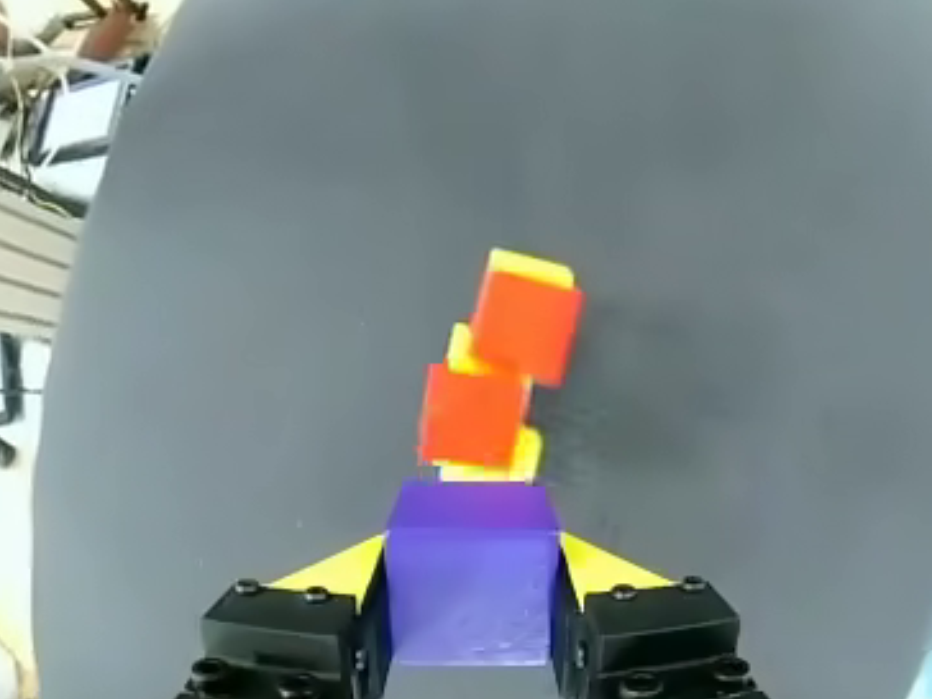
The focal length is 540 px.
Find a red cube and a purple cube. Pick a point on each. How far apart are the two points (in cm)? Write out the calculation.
Red cube: pixel (469, 426), depth ≈ 16.2 cm
Purple cube: pixel (469, 554), depth ≈ 9.2 cm
Gap across the image ≈ 1.3 cm
Depth gap = 16.2 − 9.2 = 7.0 cm
Total distance = √(gap across the image² + depth gap²) = √(1.3² + 7.0²) = 7.1 cm
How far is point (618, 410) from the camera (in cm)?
28.3
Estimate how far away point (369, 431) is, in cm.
28.2
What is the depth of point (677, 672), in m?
0.07
